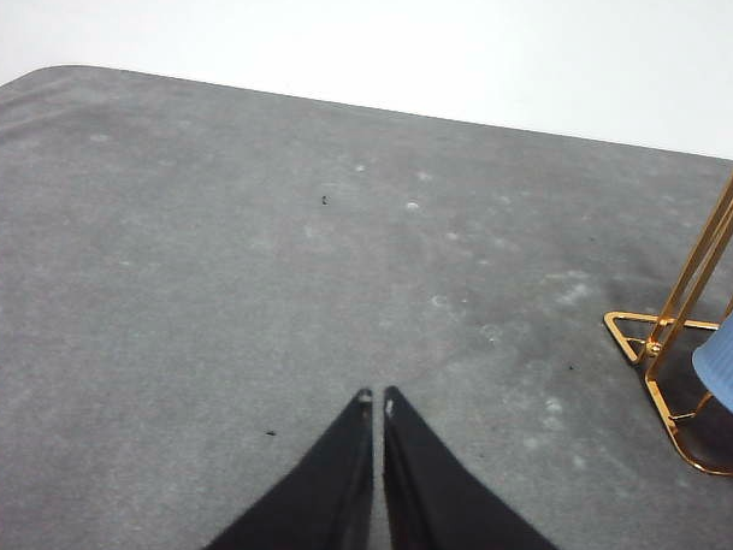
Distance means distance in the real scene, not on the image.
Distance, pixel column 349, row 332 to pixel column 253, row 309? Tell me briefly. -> 61 millimeters or so.
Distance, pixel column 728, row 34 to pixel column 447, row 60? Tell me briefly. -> 335 millimeters or so.
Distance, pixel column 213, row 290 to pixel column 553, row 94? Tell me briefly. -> 541 millimeters or so.
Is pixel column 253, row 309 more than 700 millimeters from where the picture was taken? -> nope
